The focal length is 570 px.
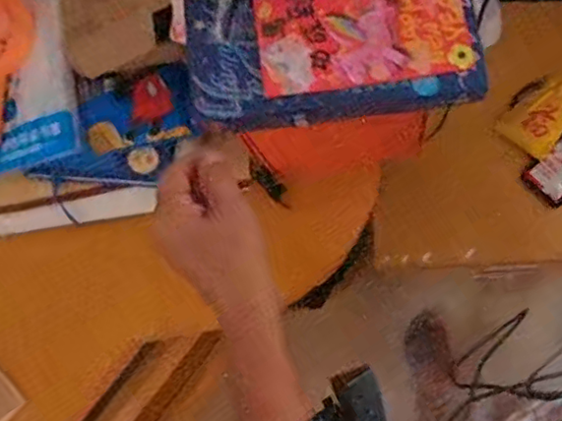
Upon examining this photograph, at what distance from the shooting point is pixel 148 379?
0.706 meters

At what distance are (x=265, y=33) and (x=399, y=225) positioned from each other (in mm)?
614

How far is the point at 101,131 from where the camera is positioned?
0.590 m

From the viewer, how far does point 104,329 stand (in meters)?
0.690

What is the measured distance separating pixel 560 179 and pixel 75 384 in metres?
0.643

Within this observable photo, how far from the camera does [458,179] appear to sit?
994mm

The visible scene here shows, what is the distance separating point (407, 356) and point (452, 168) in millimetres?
337

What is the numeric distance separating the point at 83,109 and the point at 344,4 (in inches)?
10.69

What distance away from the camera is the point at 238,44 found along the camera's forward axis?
458mm

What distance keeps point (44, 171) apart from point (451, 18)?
0.414 metres

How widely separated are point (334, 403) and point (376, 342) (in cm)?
52.9

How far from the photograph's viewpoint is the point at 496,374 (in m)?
0.973

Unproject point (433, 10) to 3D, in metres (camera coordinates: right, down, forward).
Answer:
(0.124, -0.160, 0.440)

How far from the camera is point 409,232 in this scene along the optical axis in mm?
1006

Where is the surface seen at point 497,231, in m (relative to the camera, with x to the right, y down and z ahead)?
(0.396, 0.039, 0.984)

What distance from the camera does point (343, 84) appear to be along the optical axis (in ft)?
1.439

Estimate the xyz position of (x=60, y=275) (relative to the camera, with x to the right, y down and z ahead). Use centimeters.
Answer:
(-22.4, 6.9, 68.4)

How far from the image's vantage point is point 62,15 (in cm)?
58.8
